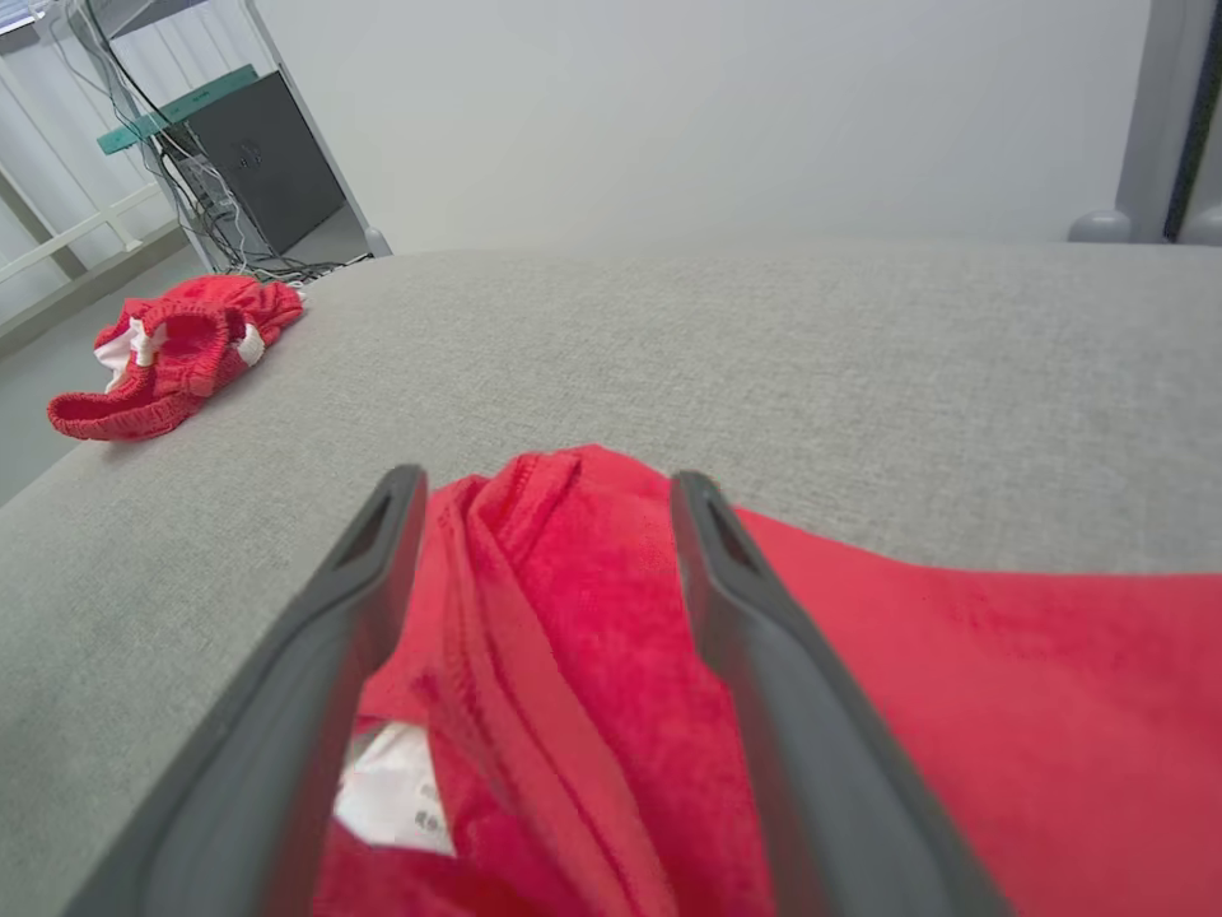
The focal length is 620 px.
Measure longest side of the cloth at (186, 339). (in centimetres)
Maybe 16.0 centimetres.
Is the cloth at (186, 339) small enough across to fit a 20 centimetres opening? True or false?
True.
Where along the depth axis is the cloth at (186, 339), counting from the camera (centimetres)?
Roughly 38.6 centimetres from the viewpoint.
